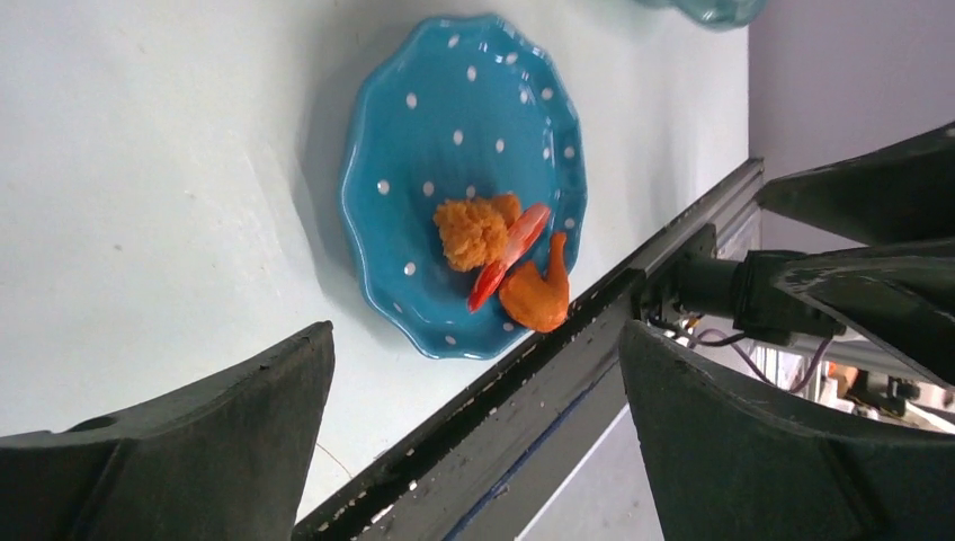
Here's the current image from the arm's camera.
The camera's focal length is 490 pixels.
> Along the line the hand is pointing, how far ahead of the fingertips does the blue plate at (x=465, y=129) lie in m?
about 0.164 metres
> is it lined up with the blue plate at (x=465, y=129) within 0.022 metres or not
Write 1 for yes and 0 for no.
0
